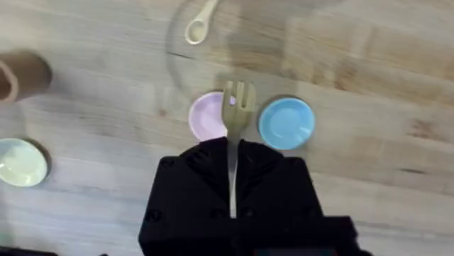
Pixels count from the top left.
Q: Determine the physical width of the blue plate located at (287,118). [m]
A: 0.079 metres
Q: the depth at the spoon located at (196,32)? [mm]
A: 329 millimetres
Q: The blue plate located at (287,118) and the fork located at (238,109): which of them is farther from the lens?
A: The blue plate
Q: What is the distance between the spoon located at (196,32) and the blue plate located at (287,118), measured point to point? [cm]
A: 17.1 centimetres
